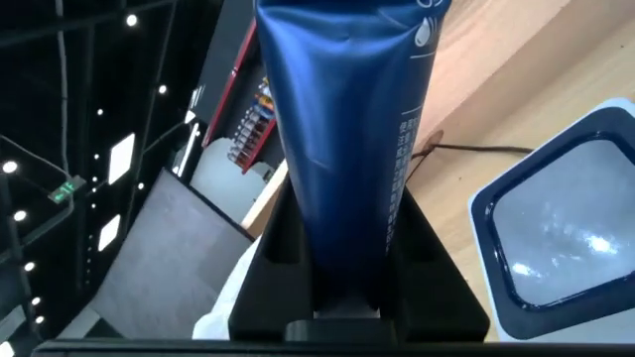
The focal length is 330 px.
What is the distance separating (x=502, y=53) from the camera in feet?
1.41

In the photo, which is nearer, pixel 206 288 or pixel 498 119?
pixel 498 119

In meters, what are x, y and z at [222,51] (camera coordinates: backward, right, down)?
(-2.288, -0.662, -0.903)

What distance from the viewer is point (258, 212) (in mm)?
636

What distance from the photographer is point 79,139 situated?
332.2 centimetres

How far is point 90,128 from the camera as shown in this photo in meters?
3.36

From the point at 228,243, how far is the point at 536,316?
609 millimetres

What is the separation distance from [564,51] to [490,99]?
0.09m

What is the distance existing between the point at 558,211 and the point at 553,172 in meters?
0.02

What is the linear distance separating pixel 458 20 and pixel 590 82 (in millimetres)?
198

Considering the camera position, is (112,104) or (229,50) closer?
(229,50)

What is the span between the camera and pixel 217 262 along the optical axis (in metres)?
0.70

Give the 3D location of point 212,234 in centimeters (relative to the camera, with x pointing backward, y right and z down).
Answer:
(-67.9, -21.6, 11.5)

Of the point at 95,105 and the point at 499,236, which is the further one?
the point at 95,105

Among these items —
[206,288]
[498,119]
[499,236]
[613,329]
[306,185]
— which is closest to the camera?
[306,185]

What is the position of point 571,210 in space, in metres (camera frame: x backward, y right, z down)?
(-0.147, 0.115, 0.014)

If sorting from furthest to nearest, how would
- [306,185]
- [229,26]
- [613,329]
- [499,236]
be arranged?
[229,26] → [499,236] → [613,329] → [306,185]

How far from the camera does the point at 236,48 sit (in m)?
2.23

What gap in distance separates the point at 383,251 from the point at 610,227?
11.0 cm

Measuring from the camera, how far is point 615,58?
0.27 metres

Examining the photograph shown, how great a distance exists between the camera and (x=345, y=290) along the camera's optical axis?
89 mm

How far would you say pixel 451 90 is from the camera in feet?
1.57

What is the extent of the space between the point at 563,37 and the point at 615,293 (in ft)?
1.13
